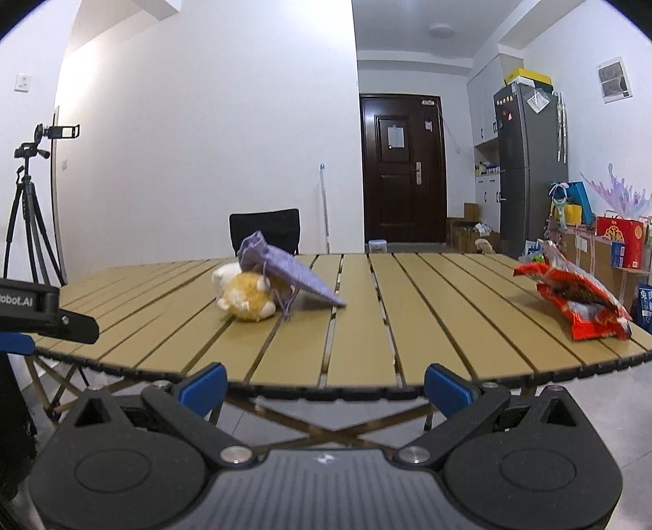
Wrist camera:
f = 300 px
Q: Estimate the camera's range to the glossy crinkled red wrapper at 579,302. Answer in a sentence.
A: From the viewpoint of this photo, the glossy crinkled red wrapper at 579,302 is 25.8 centimetres away.
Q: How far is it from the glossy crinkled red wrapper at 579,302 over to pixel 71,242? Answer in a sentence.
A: The real-world distance between the glossy crinkled red wrapper at 579,302 and pixel 71,242 is approximately 323.1 centimetres.
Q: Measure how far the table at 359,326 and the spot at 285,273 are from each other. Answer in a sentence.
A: The direct distance between the table at 359,326 and the spot at 285,273 works out to 9.7 centimetres.
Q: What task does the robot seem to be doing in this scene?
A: It seems to be getting ready to pick up or tidy items on a slatted surface.
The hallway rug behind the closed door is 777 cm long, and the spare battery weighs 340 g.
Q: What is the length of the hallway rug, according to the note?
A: 777 cm
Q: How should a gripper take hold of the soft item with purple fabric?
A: Gently, with a light squeeze
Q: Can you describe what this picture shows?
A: A gripper with blue-tipped fingers faces a tan slatted table holding a soft purple, yellow and white item and a shiny red package, in a white-walled room with a dark door, a fridge and cardboard boxes.
